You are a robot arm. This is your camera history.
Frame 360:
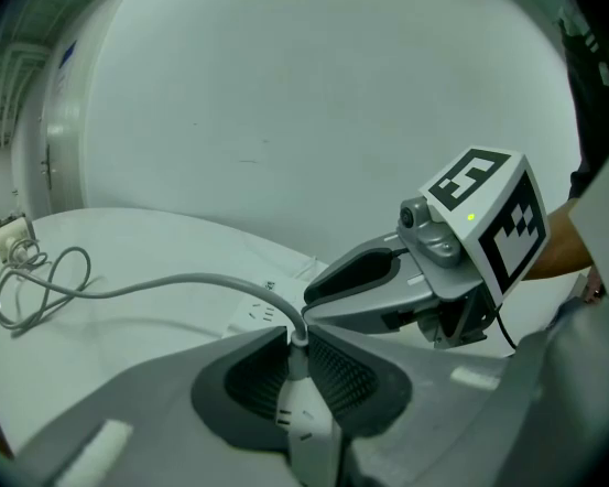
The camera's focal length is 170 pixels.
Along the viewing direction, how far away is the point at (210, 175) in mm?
364 millimetres
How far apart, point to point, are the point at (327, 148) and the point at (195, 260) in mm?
345 millimetres
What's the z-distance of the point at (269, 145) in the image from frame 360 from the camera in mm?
337 millimetres
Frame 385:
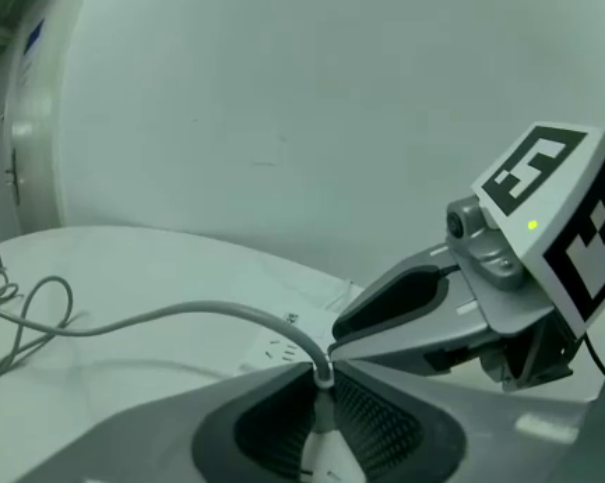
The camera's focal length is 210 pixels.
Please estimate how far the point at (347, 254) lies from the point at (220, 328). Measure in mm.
280 millimetres
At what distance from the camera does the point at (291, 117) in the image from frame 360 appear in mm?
311 millimetres
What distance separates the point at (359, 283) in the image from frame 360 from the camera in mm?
166 millimetres
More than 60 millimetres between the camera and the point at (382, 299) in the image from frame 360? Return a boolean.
true
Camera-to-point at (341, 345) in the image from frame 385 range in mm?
126 millimetres
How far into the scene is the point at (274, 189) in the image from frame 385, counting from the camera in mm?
403 millimetres
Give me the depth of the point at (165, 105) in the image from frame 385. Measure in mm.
388 millimetres
